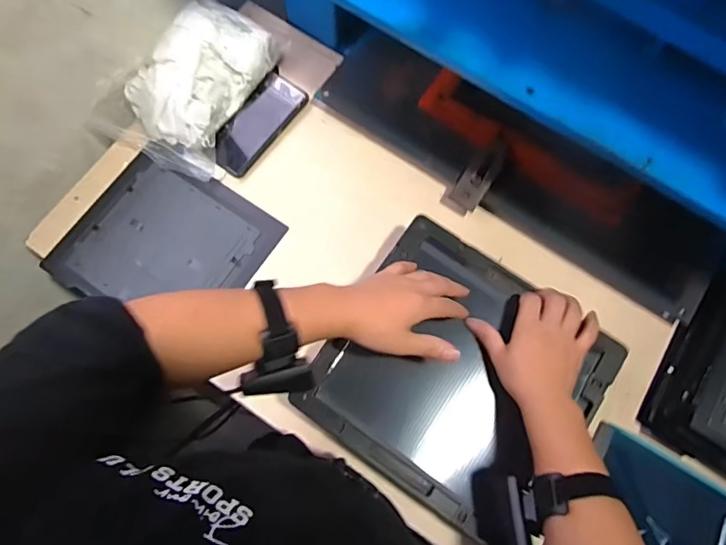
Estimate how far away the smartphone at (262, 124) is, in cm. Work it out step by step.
Opposite edges: (293, 84), (221, 167)
Physical size across the view ≈ 15.6 cm
Apparent size = sqrt((293 - 221)^2 + (167 - 84)^2) = 110 px
Focal length ≈ 490 px
Distance = focal length * physical size / apparent size = 490 * 15.6 / 110 = 69.5 cm
